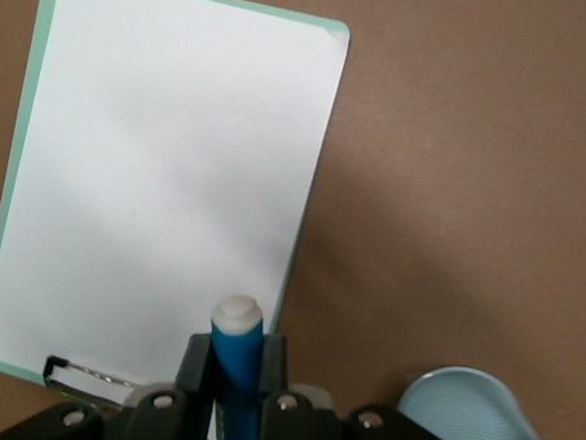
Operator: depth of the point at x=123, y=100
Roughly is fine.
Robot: about 34cm
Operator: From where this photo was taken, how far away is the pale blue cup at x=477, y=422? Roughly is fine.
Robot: about 28cm
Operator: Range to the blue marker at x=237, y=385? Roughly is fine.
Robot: about 15cm
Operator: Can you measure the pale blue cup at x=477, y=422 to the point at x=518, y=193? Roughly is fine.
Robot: about 14cm
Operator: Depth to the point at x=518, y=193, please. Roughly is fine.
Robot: about 33cm
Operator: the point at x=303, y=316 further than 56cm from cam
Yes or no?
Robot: no
